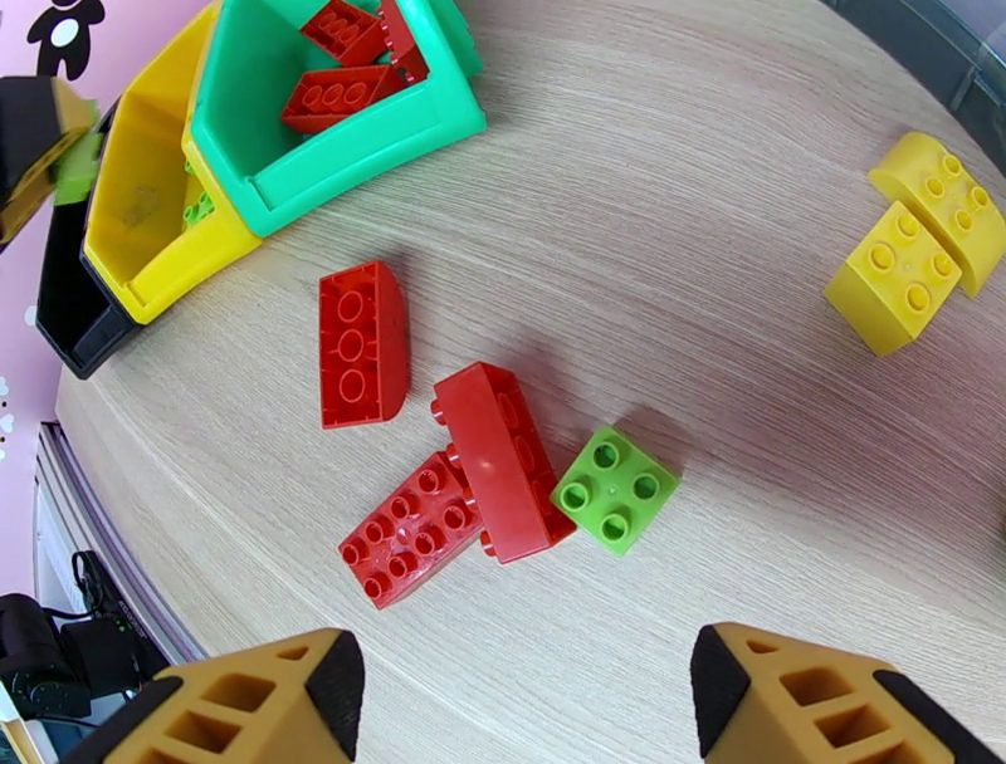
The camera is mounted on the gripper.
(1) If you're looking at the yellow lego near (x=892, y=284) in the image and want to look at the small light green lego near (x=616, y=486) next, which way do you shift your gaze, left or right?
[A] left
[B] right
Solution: A
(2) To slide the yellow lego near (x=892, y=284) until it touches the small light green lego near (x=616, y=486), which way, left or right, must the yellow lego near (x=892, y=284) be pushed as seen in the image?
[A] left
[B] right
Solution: A
